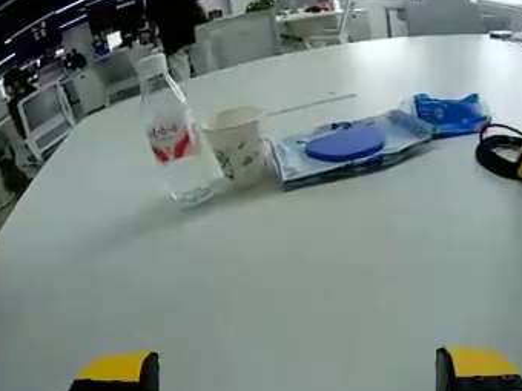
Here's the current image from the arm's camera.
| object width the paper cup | 6 centimeters |
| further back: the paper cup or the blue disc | The blue disc |
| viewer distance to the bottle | 31 centimeters |
